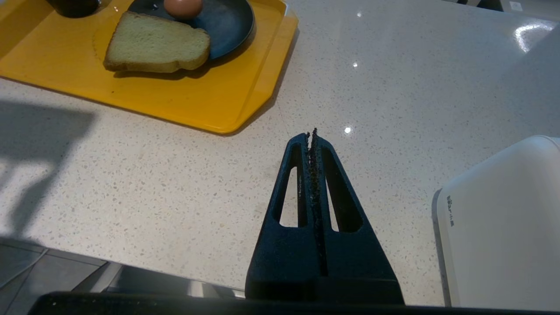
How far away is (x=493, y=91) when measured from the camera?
43.1 cm

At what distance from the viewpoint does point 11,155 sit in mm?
325

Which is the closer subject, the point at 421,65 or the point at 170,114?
the point at 170,114

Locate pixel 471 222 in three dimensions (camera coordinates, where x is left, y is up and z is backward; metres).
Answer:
(-0.186, -0.063, -0.273)

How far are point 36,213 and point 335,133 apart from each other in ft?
1.164

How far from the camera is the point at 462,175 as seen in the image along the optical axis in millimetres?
298

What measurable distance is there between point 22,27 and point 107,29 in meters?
0.117

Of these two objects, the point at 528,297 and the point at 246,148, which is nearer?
the point at 528,297

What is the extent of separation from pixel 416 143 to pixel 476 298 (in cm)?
19.0

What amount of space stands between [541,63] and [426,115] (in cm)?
26.4

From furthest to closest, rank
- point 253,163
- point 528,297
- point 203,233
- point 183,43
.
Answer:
point 183,43
point 253,163
point 203,233
point 528,297

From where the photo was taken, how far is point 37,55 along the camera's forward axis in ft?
1.305

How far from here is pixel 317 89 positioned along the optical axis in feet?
1.324

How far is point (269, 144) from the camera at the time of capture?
0.357m

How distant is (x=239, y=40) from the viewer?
1.417 feet

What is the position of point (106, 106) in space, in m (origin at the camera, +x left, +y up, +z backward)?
(0.231, 0.068, -0.367)

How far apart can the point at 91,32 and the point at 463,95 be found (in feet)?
1.888

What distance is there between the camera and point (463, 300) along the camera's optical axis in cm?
26.9

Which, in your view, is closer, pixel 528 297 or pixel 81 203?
pixel 528 297

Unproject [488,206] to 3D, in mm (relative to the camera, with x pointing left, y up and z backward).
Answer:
(-192, -44, -257)

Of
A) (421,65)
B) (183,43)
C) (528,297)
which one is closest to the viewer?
(528,297)

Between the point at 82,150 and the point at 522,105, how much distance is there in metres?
0.617

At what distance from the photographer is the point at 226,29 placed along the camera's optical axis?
1.491 ft
